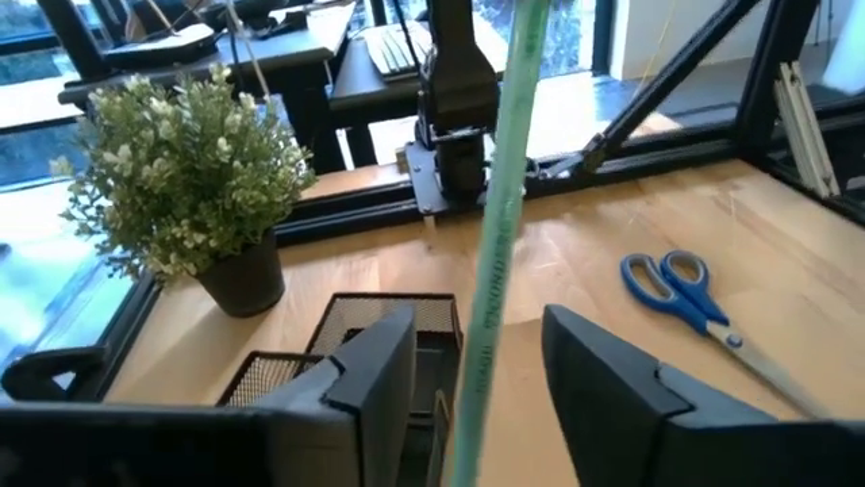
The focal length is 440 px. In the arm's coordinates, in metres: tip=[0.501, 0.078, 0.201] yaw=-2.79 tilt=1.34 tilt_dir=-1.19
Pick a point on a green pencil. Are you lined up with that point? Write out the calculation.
Green pencil: pixel (502, 203)
Where the gripper would land if it went straight down: (476, 324)
Error right in the image ≈ 0.009 m
Error up in the image ≈ 0.003 m
Image right, in the arm's axes = (cos(yaw), sin(yaw)) = (cos(-2.79), sin(-2.79)) = (-0.939, -0.344)
Image up, in the arm's axes = (-sin(yaw), cos(yaw)) = (0.344, -0.939)
Move = error right * image right + error up * image up = 0.009 * (-0.939, -0.344) + 0.003 * (0.344, -0.939) = (-0.007, -0.006) m
Goal = tip + move = (0.501, 0.078) + (-0.007, -0.006) = (0.494, 0.072) m
Distance to move = sqrt((-0.007)^2 + (-0.006)^2) = 0.009 m
Lined up (within 0.02 m)? 0.009 < 0.02, so yes
